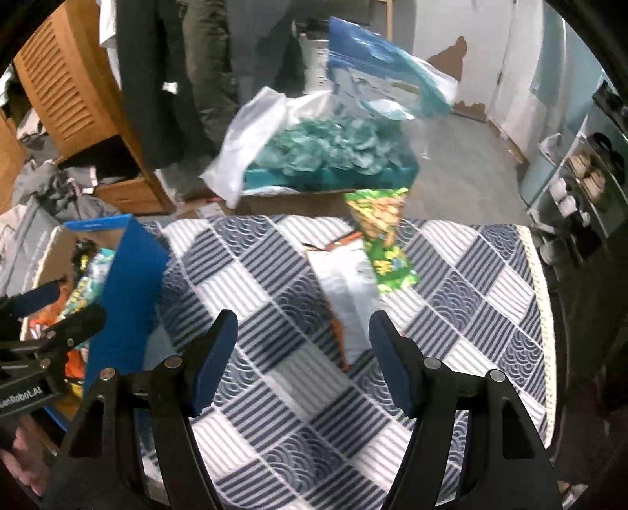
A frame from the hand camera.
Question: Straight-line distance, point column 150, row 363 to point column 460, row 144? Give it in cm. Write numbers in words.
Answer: One hundred fifty-one centimetres.

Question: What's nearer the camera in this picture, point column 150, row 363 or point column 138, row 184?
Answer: Point column 150, row 363.

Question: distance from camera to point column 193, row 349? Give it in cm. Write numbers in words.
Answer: Eight centimetres.

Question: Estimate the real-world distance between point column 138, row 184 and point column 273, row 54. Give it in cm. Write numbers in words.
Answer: Sixty-five centimetres.

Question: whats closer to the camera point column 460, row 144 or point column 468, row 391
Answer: Point column 468, row 391.

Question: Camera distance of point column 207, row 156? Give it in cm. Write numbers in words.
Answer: Fifty-one centimetres.

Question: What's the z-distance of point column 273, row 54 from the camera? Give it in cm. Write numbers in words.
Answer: Thirty-five centimetres.

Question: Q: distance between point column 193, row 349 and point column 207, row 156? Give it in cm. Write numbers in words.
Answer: Fifty-four centimetres.

